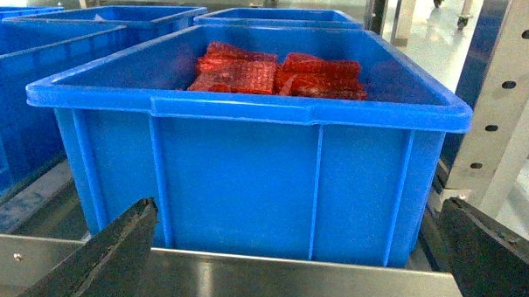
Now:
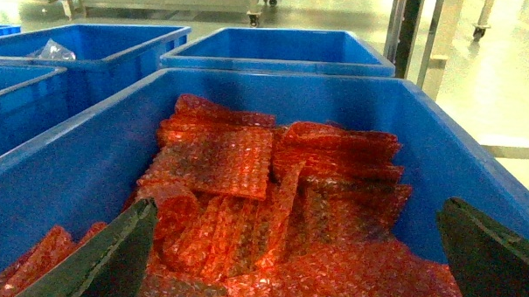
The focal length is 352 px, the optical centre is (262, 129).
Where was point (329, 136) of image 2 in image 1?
[313, 62]
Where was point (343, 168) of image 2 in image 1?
[322, 82]
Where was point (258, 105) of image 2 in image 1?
[265, 50]
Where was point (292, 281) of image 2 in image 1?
hidden
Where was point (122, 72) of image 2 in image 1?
[162, 33]
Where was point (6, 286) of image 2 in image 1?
hidden
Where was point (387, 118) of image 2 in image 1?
[356, 57]
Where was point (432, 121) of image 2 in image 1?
[377, 46]
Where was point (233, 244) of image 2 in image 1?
hidden
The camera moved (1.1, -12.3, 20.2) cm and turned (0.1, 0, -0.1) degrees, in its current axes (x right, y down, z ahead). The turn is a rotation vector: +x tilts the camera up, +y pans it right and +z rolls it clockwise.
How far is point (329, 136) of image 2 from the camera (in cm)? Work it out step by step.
Match in image 1: (313, 62)
Lens distortion: small
Corrected for the turn = (313, 62) rotated by (-0.1, 0, 0.1) degrees = (313, 63)
Shift in y = 63 - 136 = -73 px
Pixels from centre = 63 - 129 = -66 px
Depth = (focal length · move down - pixels from centre · move ahead) / shift = (352 · (-12.3) - (-66) · 20.2) / (-73) = (-4329.6 - (-1333.2)) / (-73) = -2996.4 / (-73) = 41.0 cm
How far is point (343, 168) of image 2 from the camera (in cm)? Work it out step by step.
Match in image 1: (322, 82)
Lens distortion: small
Corrected for the turn = (322, 82) rotated by (-0.1, 0, 0.1) degrees = (322, 83)
Shift in y = 83 - 168 = -85 px
Pixels from centre = 83 - 129 = -46 px
Depth = (focal length · move down - pixels from centre · move ahead) / shift = (352 · (-12.3) - (-46) · 20.2) / (-85) = (-4329.6 - (-929.2)) / (-85) = -3400.4 / (-85) = 40.0 cm
